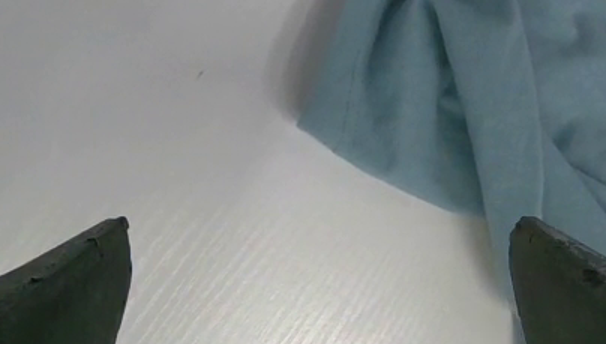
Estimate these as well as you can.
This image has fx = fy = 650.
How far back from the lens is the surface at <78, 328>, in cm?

12.0cm

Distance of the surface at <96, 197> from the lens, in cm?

22.8cm

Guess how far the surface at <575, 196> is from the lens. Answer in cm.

25.6cm

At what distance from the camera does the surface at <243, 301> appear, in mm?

243mm

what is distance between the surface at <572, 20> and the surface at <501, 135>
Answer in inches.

2.6in

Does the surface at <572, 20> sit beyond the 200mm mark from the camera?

yes

